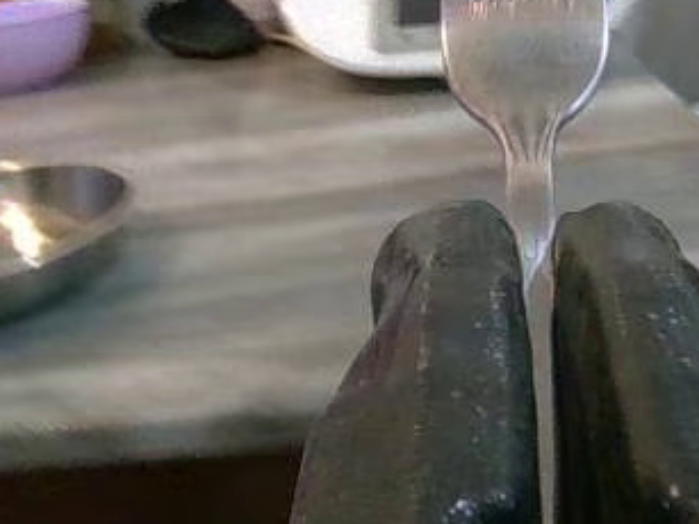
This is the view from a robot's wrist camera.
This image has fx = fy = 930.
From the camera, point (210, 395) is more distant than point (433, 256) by 23.6 centimeters.
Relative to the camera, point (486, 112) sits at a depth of 11.9 centimeters.
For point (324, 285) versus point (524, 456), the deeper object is point (324, 285).
